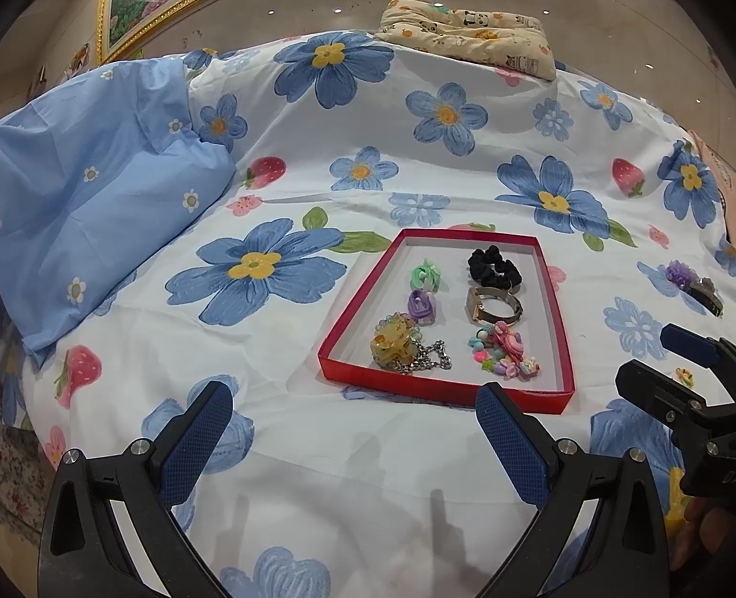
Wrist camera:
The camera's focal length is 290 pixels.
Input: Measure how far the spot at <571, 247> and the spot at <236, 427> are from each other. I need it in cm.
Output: Roughly 50.5 cm
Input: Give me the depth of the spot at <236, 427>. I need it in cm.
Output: Roughly 16.2 cm
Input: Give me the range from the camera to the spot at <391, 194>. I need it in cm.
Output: Roughly 52.9 cm
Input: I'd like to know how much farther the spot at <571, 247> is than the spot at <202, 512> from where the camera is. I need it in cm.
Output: Roughly 26.6 cm
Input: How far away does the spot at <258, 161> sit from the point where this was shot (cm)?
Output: Roughly 63.3 cm
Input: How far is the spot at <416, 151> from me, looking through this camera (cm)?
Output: Roughly 56.6 cm
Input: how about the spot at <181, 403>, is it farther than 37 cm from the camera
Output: No
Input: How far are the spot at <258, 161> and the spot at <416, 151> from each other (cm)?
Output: Roughly 38.1 cm
